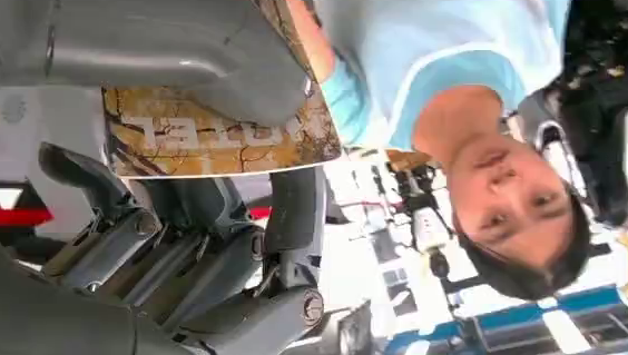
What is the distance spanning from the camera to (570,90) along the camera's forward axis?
5.841 feet

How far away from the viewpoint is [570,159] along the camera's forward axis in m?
1.682

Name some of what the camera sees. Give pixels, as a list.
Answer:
- card [193,144]

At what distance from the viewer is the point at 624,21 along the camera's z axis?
5.933ft

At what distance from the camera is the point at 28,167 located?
1.336m

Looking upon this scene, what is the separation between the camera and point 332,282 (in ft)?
23.111

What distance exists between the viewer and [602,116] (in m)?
1.682

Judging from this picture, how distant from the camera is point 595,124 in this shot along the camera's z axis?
1.700m
